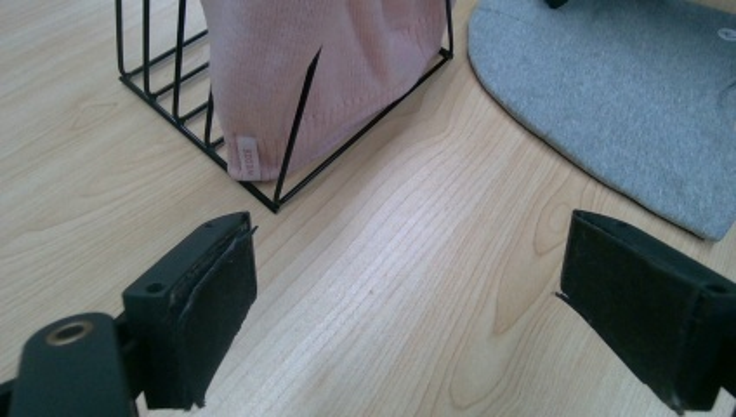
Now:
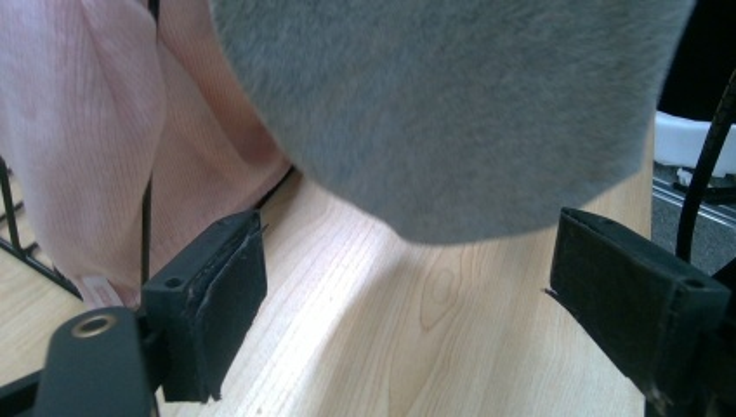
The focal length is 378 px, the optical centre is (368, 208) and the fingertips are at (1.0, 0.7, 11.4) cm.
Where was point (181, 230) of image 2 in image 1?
[324, 109]
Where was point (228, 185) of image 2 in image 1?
[375, 71]
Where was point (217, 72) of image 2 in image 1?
out of view
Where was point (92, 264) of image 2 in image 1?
[250, 123]
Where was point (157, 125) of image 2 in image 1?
out of view
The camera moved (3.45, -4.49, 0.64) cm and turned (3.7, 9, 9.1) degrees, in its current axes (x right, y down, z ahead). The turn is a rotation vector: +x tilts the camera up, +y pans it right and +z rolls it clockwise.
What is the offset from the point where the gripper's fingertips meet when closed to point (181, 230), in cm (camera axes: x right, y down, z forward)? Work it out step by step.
Same point in image 1: (324, 109)
Lens distortion: small
Corrected for the turn = (324, 109) rotated by (-3.7, -9, -9.1) degrees = (250, 145)
Parallax in y = 145 - 230 = -85 px
Pixels from centre = 145 - 208 = -63 px
Depth = (focal length * move down - pixels from centre * move ahead) / parallax = (378 * (-4.49) - (-63) * 0.64) / (-85) = (-1697.22 - (-40.32)) / (-85) = -1656.9 / (-85) = 19.5 cm
Right of the camera = (x - centre x) * depth / focal length = (181 - 368) * 19.5 / 378 = -9.6 cm
Down from the camera = (y - centre y) * depth / focal length = (230 - 208) * 19.5 / 378 = 1.1 cm
From the fingertips = (right, down, depth) - fingertips = (-9.6, 1.1, 19.5) - (1.0, 0.7, 11.4) = (-10.6, 0.4, 8.1) cm
Would closing now pinch that exact spot? no
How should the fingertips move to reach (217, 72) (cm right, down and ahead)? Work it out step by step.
Same point in image 1: out of view, so can't triangulate
Depth by eye: about 17.2 cm
Right of the camera = (x - centre x) * depth / focal length = (217 - 368) * 17.2 / 378 = -6.9 cm
Down from the camera = (y - centre y) * depth / focal length = (72 - 208) * 17.2 / 378 = -6.2 cm
From the fingertips = (right, down, depth) - fingertips = (-6.9, -6.2, 17.2) - (1.0, 0.7, 11.4) = (-7.9, -6.9, 5.8) cm
Would closing now pinch that exact spot? no
